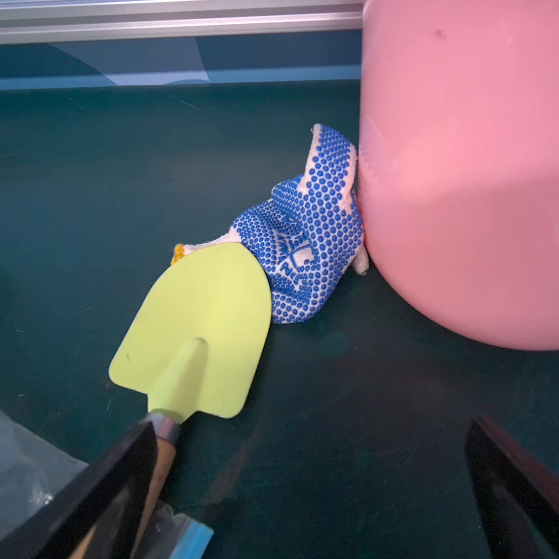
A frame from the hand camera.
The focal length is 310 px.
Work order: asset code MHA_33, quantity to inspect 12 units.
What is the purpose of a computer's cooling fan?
A cooling fan moves air through the computer to carry heat away from its components.

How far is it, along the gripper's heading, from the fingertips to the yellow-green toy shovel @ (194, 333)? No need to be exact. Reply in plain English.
That'd be 8 cm.

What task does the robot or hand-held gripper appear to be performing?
Possibly picking up or sorting gardening items

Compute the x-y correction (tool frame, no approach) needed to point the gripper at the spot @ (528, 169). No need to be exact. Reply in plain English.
Slide 7 cm to the right and 7 cm up.

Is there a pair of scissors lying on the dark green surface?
No, there are no scissors visible on the surface.

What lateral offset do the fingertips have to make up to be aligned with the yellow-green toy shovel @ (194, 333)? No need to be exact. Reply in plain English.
Should be 6 cm to the left.

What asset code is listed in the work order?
The asset code listed in the work order is MHA_33.

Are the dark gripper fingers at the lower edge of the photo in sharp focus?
No, the dark gripper fingers appear blurred.

